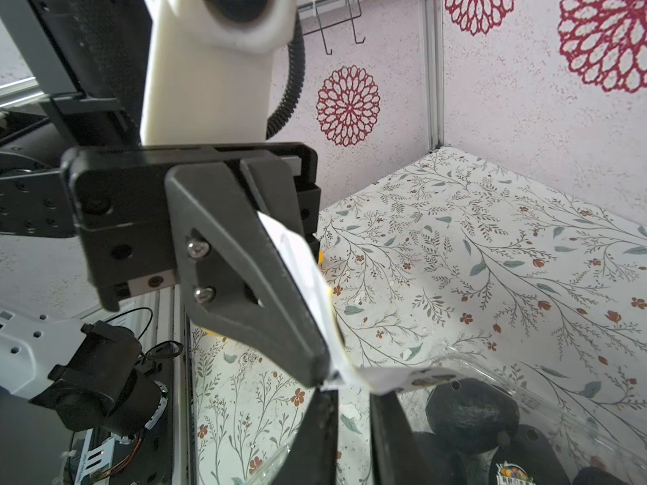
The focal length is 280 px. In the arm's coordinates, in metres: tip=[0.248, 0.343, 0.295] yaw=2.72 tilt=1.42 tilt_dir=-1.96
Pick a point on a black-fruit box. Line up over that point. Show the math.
Black-fruit box: pixel (470, 412)
Spot straight below the gripper: (355, 388)
Error right in the picture ≈ 0.061 m
Error up in the picture ≈ 0.072 m (measured parallel to the ground, though from here the point appears below the landing spot)
Picture right, in the arm's axes = (cos(yaw), sin(yaw)) = (cos(2.72), sin(2.72)) = (-0.912, 0.409)
Picture up, in the arm's axes = (-sin(yaw), cos(yaw)) = (-0.409, -0.912)
Move = error right · picture right + error up · picture up = 0.061 · (-0.912, 0.409) + 0.072 · (-0.409, -0.912) = (-0.085, -0.041) m
Goal = tip + move = (0.248, 0.343) + (-0.085, -0.041) = (0.163, 0.302) m
Distance to move = √((-0.085)² + (-0.041)²) = 0.094 m
Lined up to begin with (within 0.02 m)? 0.094 ≥ 0.02, so no
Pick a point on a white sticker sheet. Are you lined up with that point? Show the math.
White sticker sheet: pixel (298, 259)
Spot straight below the gripper: (355, 388)
Error right in the picture ≈ -0.007 m
Error up in the picture ≈ 0.013 m
Picture right, in the arm's axes = (cos(yaw), sin(yaw)) = (cos(2.72), sin(2.72)) = (-0.912, 0.409)
Picture up, in the arm's axes = (-sin(yaw), cos(yaw)) = (-0.409, -0.912)
Move = error right · picture right + error up · picture up = -0.007 · (-0.912, 0.409) + 0.013 · (-0.409, -0.912) = (0.001, -0.015) m
Goal = tip + move = (0.248, 0.343) + (0.001, -0.015) = (0.249, 0.328) m
Distance to move = √(0.001² + (-0.015)²) = 0.015 m
Lined up (within 0.02 m)? 0.015 < 0.02, so yes
